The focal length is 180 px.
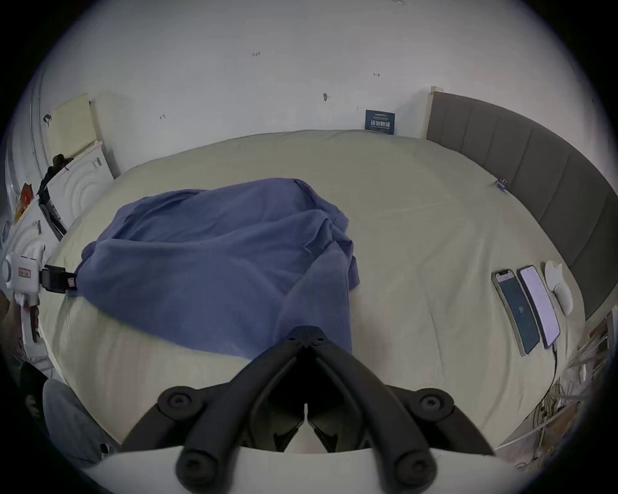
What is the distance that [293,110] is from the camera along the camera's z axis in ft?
2.576

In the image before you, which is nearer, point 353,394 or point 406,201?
point 353,394

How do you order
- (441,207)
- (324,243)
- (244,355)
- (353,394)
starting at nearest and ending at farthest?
(353,394), (244,355), (324,243), (441,207)

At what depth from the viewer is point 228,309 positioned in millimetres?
162

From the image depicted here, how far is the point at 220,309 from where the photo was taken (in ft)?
0.530

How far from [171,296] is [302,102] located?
1004 millimetres

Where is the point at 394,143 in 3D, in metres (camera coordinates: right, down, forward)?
(0.339, -0.415, 0.605)

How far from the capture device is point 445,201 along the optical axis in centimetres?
30.1

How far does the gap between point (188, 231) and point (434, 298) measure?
1.111 ft

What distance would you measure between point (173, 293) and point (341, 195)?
0.980 ft

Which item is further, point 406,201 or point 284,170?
point 284,170

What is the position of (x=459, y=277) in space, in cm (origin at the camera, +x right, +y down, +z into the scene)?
(20.1, 4.0, 19.0)

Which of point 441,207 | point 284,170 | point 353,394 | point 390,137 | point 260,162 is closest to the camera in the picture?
point 353,394

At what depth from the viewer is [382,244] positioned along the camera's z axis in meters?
0.235

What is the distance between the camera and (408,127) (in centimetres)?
82.3

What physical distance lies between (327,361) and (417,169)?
50.5 cm

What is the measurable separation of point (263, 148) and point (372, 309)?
0.624 meters

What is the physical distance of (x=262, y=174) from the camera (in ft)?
1.289

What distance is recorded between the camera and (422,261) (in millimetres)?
212

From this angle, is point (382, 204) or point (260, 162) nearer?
point (382, 204)

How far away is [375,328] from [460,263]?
16.6 centimetres

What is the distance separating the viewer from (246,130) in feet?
2.765

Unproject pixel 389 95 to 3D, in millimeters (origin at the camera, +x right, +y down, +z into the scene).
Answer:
(435, -825, 699)
